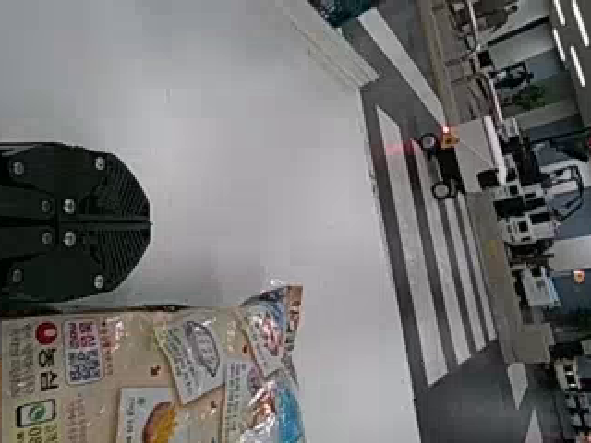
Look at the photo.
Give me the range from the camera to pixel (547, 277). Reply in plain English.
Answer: About 834 cm.
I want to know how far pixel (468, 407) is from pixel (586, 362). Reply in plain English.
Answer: approx 1095 cm
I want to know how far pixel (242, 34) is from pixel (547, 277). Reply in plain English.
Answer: About 954 cm, straight-line.
